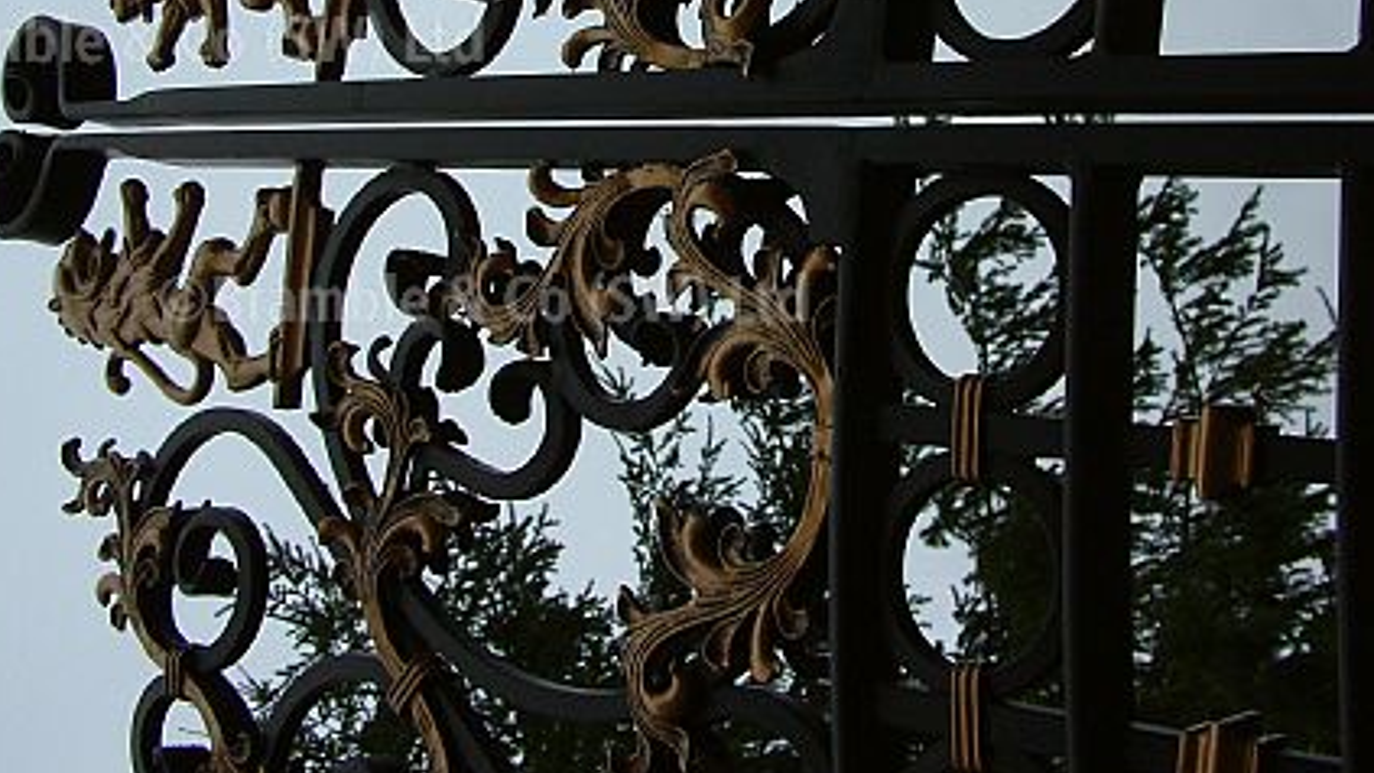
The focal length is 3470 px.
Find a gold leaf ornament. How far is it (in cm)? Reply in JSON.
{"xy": [732, 368], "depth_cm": 196.9}
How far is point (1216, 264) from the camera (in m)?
2.092
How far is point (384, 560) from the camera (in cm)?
215.2
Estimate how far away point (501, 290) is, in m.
2.108
